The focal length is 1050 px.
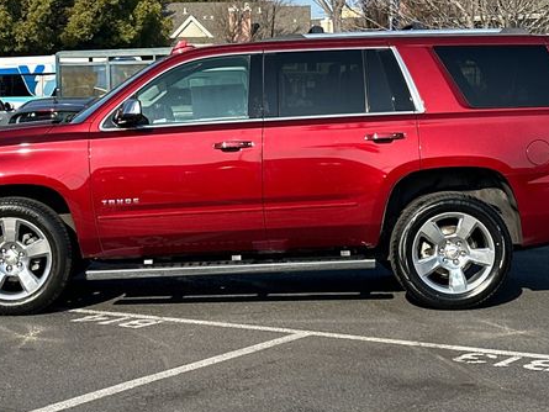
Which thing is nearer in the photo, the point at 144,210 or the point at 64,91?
the point at 144,210

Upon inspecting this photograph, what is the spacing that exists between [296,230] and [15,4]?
47423 mm

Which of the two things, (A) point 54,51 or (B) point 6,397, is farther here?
(A) point 54,51

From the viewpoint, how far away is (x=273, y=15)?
5737 centimetres

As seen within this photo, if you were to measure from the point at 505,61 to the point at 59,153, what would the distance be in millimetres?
3365

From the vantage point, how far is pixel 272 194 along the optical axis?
756 centimetres

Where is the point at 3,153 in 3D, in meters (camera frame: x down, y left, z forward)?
(-0.38, 1.95, 7.50)

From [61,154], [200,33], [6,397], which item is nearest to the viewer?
[6,397]

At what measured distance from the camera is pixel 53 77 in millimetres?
38259

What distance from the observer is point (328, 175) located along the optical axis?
7567mm

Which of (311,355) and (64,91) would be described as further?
(64,91)

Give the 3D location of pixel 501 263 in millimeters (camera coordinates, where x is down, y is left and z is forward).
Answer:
(413, -1638, 7685)

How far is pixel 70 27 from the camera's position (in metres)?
53.3

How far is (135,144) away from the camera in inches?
297

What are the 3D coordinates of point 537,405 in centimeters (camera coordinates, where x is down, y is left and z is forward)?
(103, -135, 551)

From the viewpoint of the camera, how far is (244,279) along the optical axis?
9.13 m

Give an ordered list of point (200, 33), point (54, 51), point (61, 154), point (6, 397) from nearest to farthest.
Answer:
point (6, 397), point (61, 154), point (54, 51), point (200, 33)

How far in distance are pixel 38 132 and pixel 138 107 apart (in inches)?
31.5

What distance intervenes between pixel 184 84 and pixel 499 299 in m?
2.91

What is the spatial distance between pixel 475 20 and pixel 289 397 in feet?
64.5

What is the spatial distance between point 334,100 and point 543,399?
2.92 m

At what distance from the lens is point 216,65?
25.5 ft

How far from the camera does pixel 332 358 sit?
255 inches
